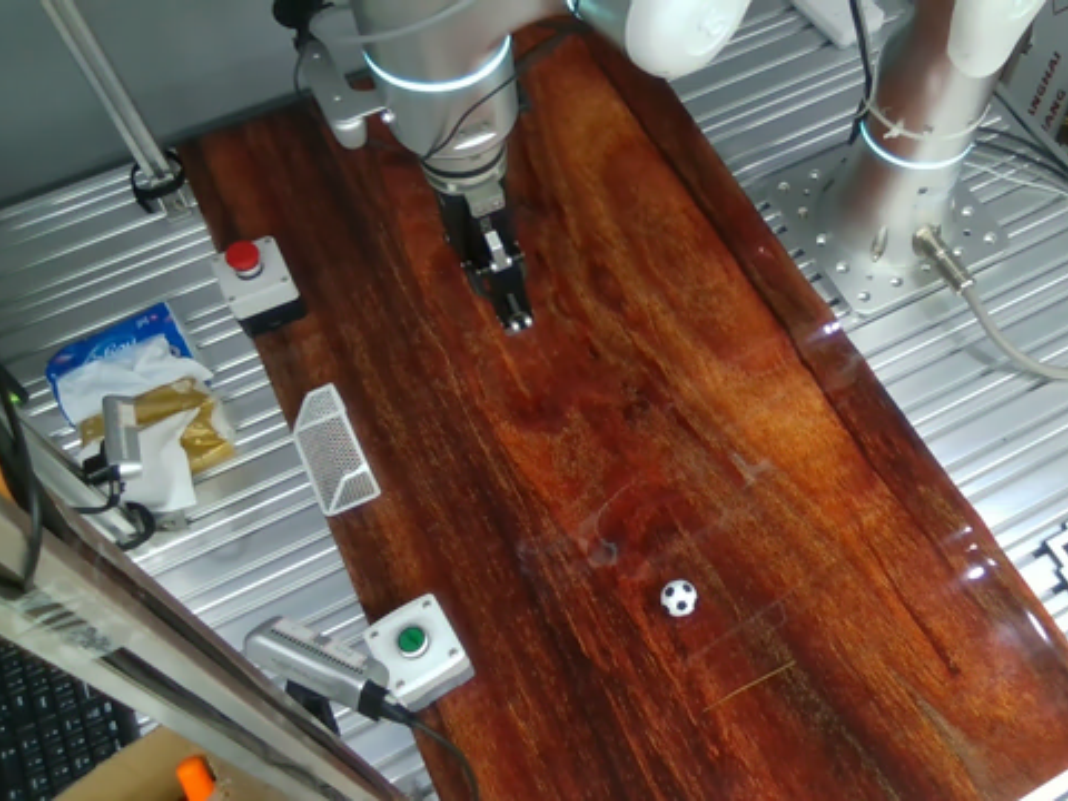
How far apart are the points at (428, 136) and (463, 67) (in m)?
0.07
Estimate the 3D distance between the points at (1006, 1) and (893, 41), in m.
0.14
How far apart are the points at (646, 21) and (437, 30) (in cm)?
13.3
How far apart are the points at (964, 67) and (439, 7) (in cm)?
54.4
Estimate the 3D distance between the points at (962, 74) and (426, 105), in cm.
53.2
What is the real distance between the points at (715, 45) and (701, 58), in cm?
1.2
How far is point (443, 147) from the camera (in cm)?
73.6
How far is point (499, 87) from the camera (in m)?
0.72
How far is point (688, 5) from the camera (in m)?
0.62
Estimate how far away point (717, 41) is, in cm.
66.1
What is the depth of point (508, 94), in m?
0.73
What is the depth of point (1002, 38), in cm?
94.1
